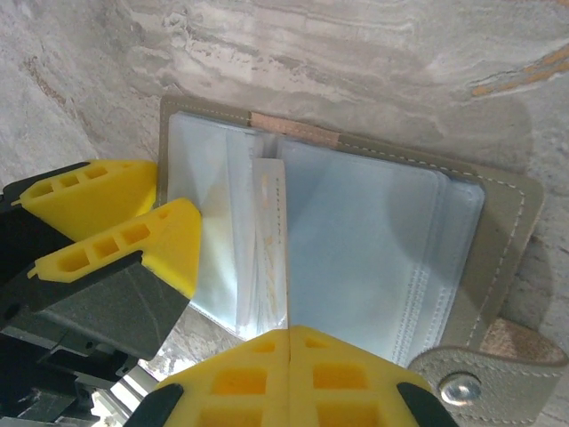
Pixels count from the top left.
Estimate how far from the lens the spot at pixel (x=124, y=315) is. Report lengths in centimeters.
approx. 13.2 cm

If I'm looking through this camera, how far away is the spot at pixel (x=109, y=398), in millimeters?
approx. 315 mm

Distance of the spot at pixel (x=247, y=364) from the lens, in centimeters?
approx. 7.2 cm

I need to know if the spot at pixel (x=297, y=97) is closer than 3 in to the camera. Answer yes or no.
no

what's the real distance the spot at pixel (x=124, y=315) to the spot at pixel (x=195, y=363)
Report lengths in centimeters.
approx. 9.5 cm

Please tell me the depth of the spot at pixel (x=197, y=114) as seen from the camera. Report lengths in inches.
approx. 6.4 in

